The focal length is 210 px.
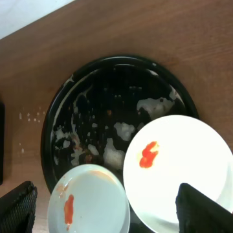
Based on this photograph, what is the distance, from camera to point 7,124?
62.1 cm

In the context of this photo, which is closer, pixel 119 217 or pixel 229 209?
pixel 229 209

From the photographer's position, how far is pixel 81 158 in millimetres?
463

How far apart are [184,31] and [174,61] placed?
0.058 metres

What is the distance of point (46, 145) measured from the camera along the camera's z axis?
0.509m

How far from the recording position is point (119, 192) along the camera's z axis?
395 millimetres

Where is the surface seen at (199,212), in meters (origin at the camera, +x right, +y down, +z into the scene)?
(0.029, 0.033, 0.074)

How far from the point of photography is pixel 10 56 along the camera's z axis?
2.190 ft

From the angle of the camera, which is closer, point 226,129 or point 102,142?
point 226,129

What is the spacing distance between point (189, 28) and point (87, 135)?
0.964 feet

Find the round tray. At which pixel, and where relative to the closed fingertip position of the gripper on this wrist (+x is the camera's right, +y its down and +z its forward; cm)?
[50, 140], offset (-16.0, 2.4, 41.9)

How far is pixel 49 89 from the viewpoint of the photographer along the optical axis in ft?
1.805

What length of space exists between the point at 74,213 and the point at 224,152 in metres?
0.311

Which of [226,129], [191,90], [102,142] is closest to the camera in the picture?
[226,129]

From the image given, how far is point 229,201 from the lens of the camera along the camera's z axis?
29.4cm

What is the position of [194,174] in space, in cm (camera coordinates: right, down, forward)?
(12.3, 9.3, 33.8)

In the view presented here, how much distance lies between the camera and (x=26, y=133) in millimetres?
571

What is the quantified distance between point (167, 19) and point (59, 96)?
0.291 metres
